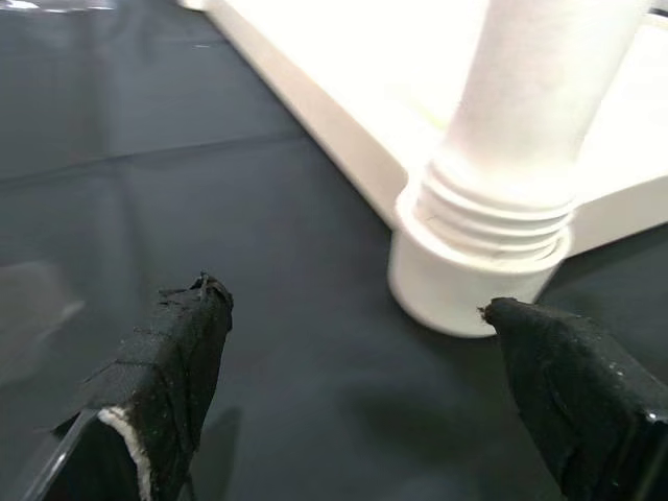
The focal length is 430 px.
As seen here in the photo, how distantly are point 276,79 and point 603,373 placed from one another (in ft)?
0.93

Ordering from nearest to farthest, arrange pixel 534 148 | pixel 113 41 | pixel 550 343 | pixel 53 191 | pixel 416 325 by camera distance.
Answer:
pixel 550 343, pixel 534 148, pixel 416 325, pixel 53 191, pixel 113 41

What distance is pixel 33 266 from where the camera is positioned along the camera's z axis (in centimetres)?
18.0

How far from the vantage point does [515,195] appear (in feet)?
0.38

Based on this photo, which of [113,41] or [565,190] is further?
[113,41]

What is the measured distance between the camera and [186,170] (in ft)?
0.79

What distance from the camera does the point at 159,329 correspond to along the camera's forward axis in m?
0.07

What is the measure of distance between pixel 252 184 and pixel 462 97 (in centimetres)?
14.4

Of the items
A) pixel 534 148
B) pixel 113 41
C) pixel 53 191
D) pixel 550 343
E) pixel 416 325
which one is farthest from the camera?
pixel 113 41

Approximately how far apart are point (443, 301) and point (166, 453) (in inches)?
4.19

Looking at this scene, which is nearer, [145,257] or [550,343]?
[550,343]

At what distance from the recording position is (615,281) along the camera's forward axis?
18.6 cm

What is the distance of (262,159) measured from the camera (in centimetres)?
25.3

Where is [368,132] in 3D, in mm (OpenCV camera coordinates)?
(15, -54, 203)

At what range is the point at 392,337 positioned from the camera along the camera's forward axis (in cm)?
16.4

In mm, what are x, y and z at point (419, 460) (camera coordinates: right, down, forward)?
(24, 64, 127)

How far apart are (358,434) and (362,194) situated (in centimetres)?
12.7

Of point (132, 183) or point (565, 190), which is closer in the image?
point (565, 190)

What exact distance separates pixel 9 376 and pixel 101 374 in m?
0.11

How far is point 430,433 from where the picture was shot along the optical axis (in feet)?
0.44

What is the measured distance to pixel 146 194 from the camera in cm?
22.3

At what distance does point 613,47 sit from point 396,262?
3.92 inches

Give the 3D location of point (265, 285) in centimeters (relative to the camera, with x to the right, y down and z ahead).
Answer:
(-3.1, 1.7, 18.2)
